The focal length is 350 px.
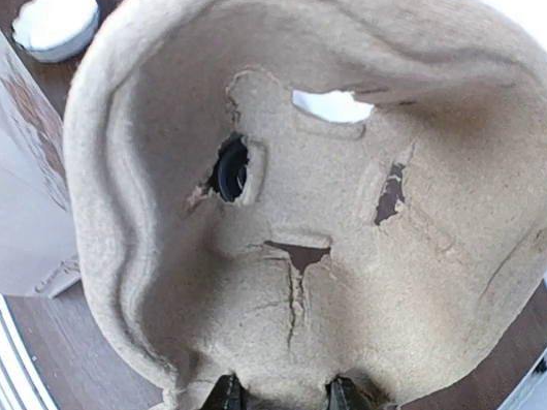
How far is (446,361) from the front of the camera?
79 mm

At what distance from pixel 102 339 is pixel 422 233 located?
0.36m

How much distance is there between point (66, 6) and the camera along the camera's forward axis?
411mm

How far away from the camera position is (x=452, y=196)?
0.08 meters

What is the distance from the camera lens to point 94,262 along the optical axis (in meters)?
0.06

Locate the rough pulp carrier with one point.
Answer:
[311, 169]

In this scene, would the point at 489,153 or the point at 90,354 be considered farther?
the point at 90,354

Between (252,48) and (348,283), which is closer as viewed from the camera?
(252,48)

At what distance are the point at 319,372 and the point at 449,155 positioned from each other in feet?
0.21

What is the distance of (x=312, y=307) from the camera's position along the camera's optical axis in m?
0.10

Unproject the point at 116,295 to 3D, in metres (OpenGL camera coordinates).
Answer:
(-0.033, -0.019, -0.067)

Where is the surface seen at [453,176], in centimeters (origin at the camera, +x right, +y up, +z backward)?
(4.5, 0.7, -7.9)

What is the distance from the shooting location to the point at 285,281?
10.1 centimetres

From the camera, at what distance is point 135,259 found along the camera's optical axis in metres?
0.07

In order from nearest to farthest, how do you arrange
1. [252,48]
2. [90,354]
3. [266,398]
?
[252,48] → [266,398] → [90,354]

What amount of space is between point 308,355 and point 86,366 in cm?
35.3

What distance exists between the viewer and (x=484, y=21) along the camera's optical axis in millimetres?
44

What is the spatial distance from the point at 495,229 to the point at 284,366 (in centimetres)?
6.2
